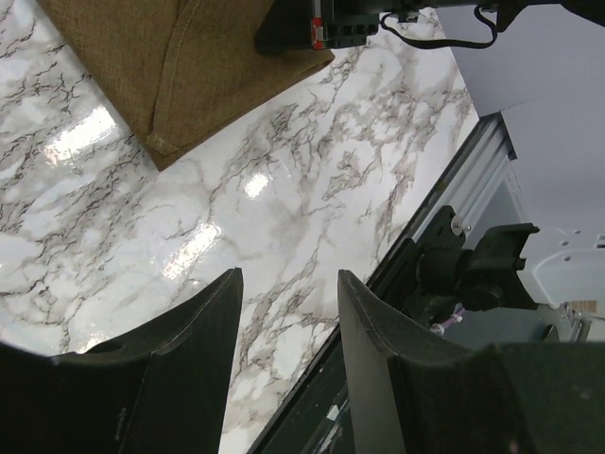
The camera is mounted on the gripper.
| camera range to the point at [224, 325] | 11.3 cm |
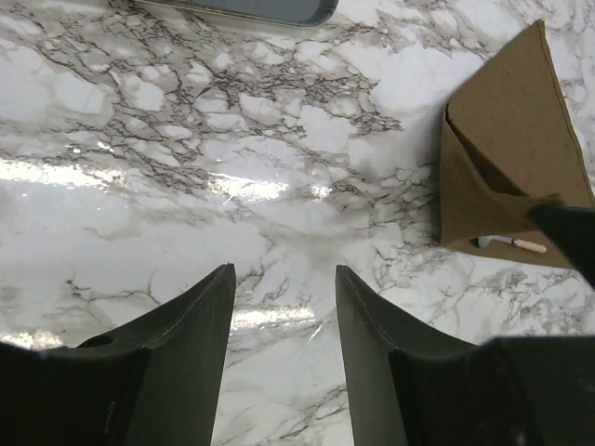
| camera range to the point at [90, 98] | 25.4 cm |
